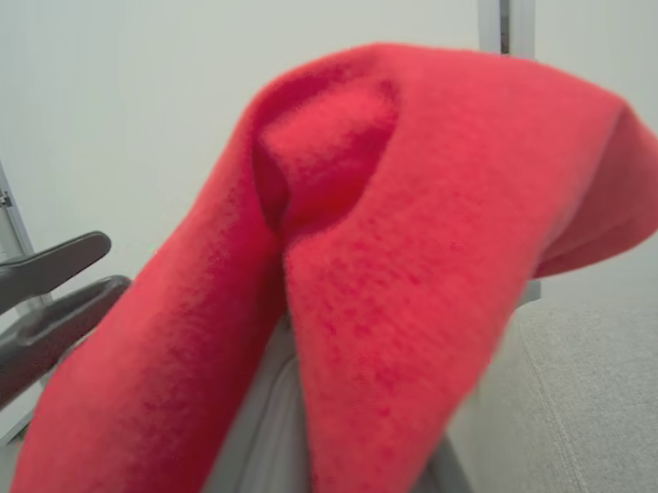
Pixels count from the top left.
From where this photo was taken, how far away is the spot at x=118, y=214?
The depth is 863 mm.
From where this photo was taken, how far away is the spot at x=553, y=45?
The depth is 648 mm.
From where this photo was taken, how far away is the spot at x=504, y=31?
The depth is 659 mm.
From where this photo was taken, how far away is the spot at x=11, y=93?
The depth is 788 mm.
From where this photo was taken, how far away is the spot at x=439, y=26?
The depth is 662 mm.
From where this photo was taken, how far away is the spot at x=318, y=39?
The depth is 691 mm.
